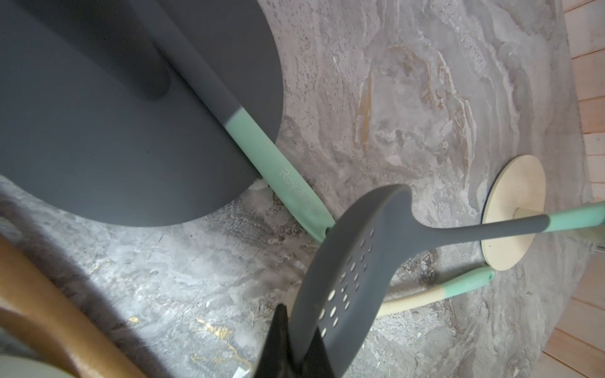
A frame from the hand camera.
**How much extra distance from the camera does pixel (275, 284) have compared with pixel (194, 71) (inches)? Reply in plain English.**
Close to 1.9 inches.

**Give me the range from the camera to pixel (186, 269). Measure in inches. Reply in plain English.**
5.0 inches.

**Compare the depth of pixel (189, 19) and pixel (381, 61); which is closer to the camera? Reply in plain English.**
Pixel (189, 19) is the nearer one.

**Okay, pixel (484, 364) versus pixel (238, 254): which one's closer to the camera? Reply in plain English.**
The closer one is pixel (238, 254).

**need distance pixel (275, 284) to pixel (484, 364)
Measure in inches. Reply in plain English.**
Somewhere around 14.6 inches.

